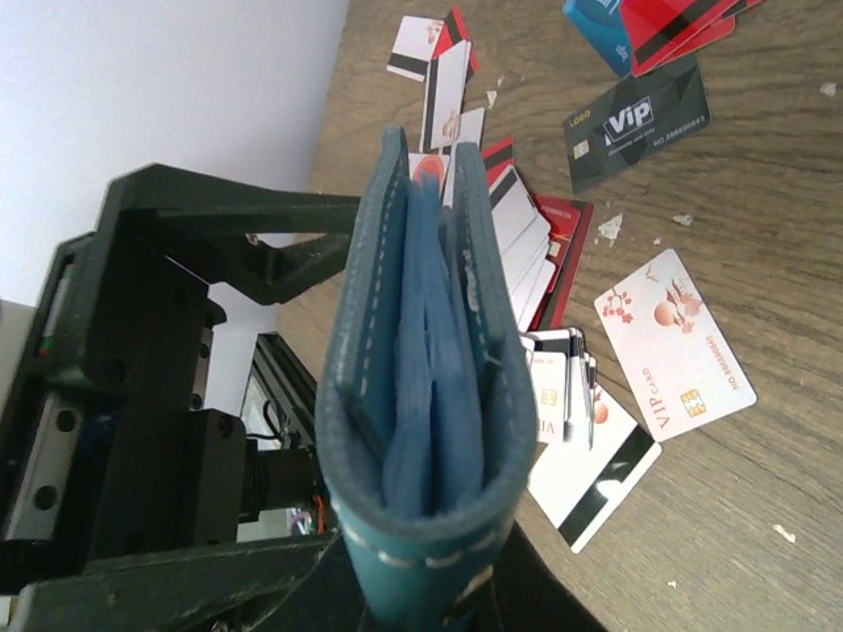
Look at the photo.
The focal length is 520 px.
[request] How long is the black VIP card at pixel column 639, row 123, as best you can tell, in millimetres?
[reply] Probably 83 mm.
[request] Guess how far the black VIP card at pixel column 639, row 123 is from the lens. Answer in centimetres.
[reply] Somewhere near 28.5 cm.
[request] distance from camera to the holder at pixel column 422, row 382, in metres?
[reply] Around 0.052 m.
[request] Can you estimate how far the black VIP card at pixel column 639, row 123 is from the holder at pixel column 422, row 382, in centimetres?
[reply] I get 28.7 cm.
